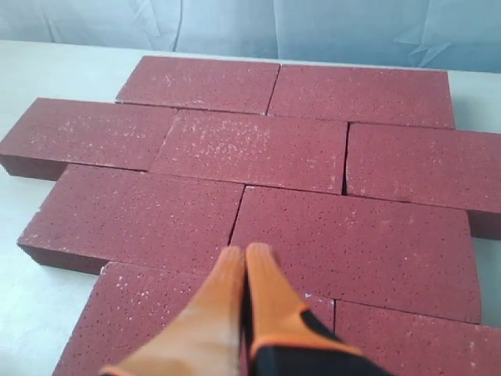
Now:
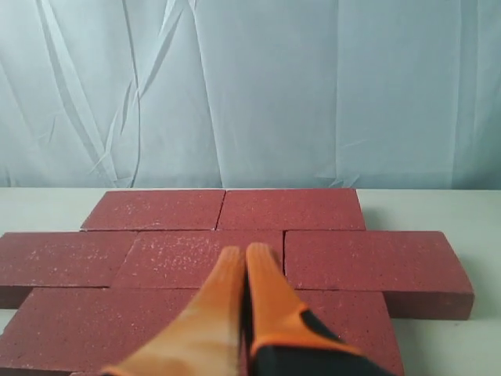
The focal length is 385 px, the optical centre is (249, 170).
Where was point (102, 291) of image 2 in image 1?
[140, 174]
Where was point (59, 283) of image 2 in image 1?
[94, 162]
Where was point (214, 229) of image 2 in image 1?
[264, 113]
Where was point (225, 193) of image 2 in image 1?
[279, 67]
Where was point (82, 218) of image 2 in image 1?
[119, 87]
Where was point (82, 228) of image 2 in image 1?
[117, 99]
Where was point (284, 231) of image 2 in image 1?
[349, 123]
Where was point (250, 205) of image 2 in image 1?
[309, 86]
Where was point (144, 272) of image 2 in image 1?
[184, 159]
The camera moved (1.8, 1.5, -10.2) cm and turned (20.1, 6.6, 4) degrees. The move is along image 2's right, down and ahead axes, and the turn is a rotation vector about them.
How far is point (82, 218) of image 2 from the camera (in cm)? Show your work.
Same point in image 1: (119, 87)
Lens distortion: small
Corrected for the turn = (119, 87) rotated by (-20.1, -6.6, -4) degrees = (68, 234)
Parallax in y = 234 − 218 = 16 px
Pixels from centre = 234 − 170 = 64 px
Depth = (focal length × move down − pixels from centre × move ahead) / parallax = (385 × 1.5 − 64 × (-10.2)) / 16 = (577.5 − (-652.8)) / 16 = 1230.3 / 16 = 76.9 cm
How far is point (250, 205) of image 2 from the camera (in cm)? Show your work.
Same point in image 1: (309, 86)
Lens distortion: small
Corrected for the turn = (309, 86) rotated by (-20.1, -6.6, -4) degrees = (262, 221)
Parallax in y = 221 − 205 = 16 px
Pixels from centre = 221 − 170 = 51 px
Depth = (focal length × move down − pixels from centre × move ahead) / parallax = (385 × 1.5 − 51 × (-10.2)) / 16 = (577.5 − (-520.2)) / 16 = 1097.7 / 16 = 68.6 cm
